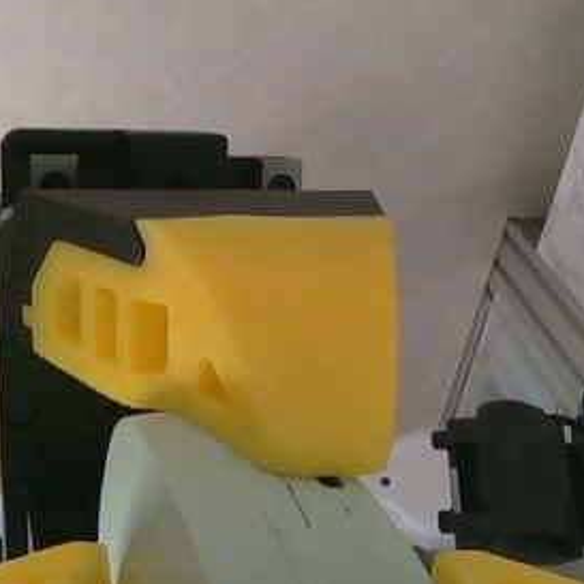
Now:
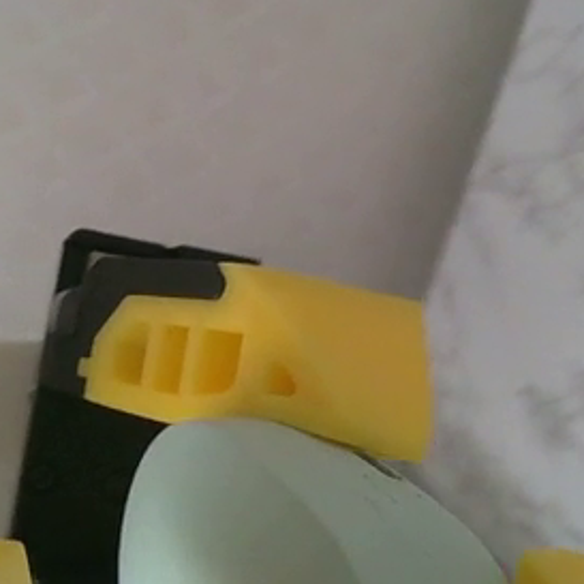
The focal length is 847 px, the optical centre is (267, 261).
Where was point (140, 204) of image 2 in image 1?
[262, 38]
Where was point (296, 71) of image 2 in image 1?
out of view
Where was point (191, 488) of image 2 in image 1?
moved
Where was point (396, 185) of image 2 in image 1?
out of view
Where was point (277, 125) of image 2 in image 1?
out of view
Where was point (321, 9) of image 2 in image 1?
out of view
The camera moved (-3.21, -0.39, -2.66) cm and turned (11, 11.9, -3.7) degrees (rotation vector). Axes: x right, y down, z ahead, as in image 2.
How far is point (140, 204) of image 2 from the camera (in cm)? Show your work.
Same point in image 1: (262, 38)
Lens distortion: small
Corrected for the turn = (262, 38) rotated by (-11, -11.9, 3.7) degrees = (95, 198)
Disparity in x = 95 - 140 = -45 px
Pixels from centre = 95 - 267 = -172 px
Depth = (focal length × move right - pixels from centre × move ahead) / disparity = (847 × (-3.21) - (-172) × (-2.66)) / (-45) = (-2718.87 - 457.52) / (-45) = -3176.39 / (-45) = 70.6 cm
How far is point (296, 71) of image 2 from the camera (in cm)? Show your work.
Same point in image 1: out of view, so can't triangulate
Estimated depth ≈ 71.1 cm
